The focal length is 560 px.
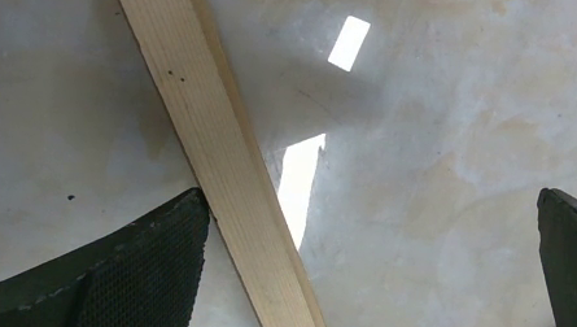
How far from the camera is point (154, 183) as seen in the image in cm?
16.4

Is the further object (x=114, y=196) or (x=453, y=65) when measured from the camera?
(x=453, y=65)

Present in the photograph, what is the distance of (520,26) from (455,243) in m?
0.085

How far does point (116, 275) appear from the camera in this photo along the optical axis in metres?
0.100

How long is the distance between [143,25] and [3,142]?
0.158 feet

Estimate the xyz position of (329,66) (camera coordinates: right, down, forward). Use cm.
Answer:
(1.3, -2.9, 16.8)

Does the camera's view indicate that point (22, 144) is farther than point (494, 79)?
No

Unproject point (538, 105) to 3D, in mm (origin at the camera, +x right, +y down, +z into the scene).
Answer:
(95, -22, 201)

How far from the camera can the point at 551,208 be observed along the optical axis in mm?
130

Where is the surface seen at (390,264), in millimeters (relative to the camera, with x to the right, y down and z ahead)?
(38, 37, 204)

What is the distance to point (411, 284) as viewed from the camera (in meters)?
0.211

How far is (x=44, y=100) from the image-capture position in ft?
0.483

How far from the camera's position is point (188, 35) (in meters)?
0.134

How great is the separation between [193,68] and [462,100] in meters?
0.097

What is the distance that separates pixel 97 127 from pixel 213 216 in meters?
0.039

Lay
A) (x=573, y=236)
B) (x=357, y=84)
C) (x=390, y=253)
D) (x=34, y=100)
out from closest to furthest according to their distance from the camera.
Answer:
(x=573, y=236), (x=34, y=100), (x=357, y=84), (x=390, y=253)

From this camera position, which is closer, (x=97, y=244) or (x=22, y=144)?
(x=97, y=244)

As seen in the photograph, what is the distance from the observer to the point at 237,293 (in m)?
0.187

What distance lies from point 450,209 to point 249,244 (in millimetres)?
81

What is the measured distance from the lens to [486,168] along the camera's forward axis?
20.4cm

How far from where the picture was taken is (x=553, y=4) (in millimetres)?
187

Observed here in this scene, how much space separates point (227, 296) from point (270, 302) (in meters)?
0.015

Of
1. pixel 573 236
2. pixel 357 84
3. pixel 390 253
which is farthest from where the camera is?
pixel 390 253
